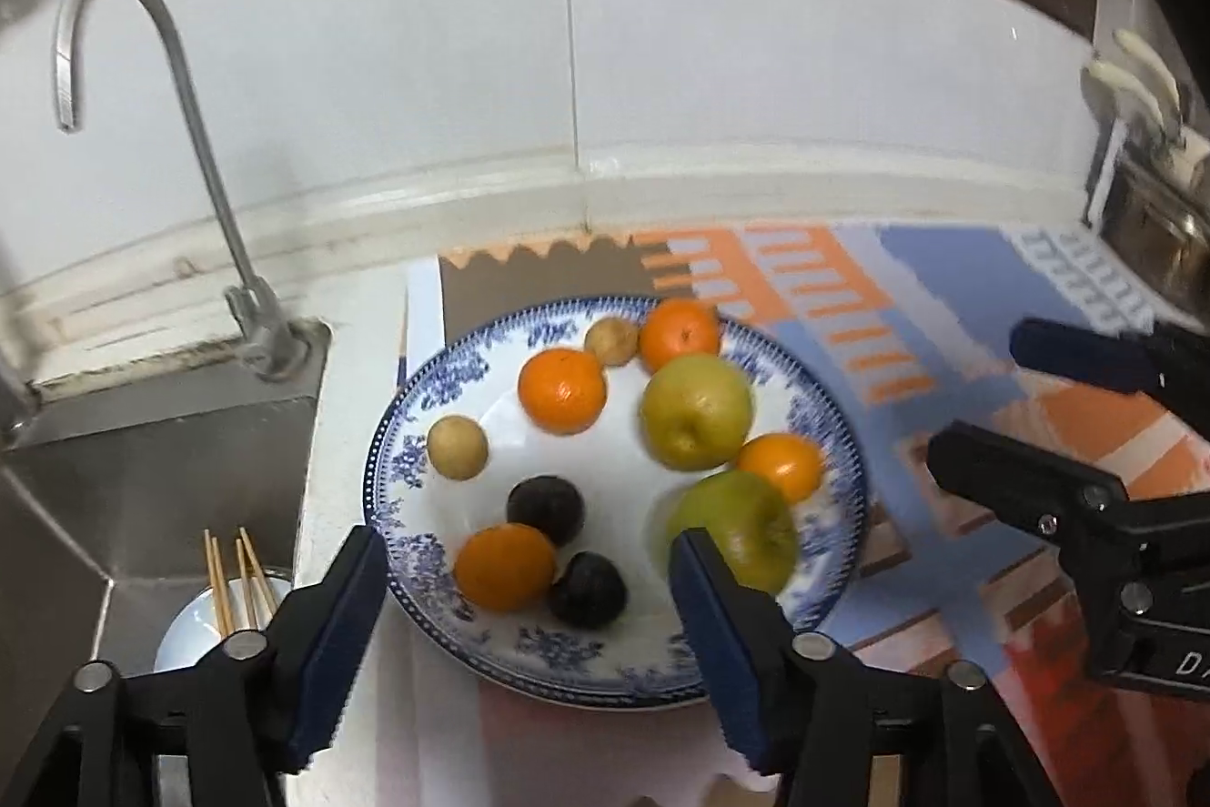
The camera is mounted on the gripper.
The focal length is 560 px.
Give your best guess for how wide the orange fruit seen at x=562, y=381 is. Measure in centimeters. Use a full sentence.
Edge to edge, the orange fruit seen at x=562, y=381 spans 3.9 cm.
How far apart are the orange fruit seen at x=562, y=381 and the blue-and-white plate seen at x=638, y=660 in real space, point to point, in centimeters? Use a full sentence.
The vector from the orange fruit seen at x=562, y=381 to the blue-and-white plate seen at x=638, y=660 has a length of 12.0 cm.
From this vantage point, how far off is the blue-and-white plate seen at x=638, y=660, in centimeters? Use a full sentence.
The photo places the blue-and-white plate seen at x=638, y=660 at a depth of 17.0 cm.
